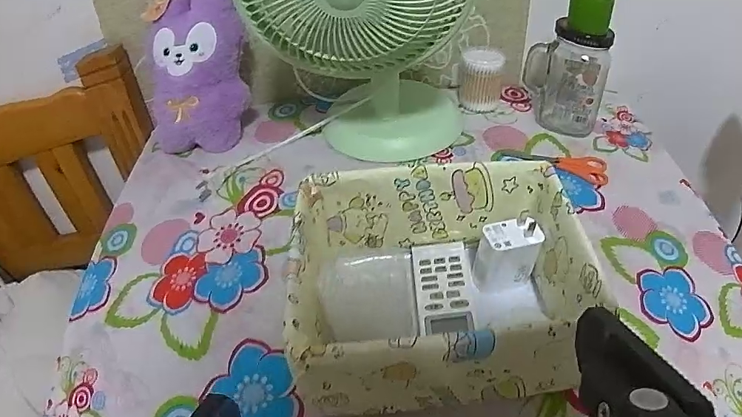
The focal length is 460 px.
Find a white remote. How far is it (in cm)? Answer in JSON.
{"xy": [442, 286], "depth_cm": 35.3}
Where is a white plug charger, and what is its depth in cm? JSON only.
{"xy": [509, 249], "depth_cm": 33.6}
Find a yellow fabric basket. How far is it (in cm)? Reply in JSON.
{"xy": [439, 378], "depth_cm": 26.9}
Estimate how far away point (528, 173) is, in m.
0.350
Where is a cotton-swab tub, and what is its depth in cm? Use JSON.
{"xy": [481, 79], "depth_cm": 54.0}
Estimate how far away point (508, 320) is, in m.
0.359
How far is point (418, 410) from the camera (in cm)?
31.7
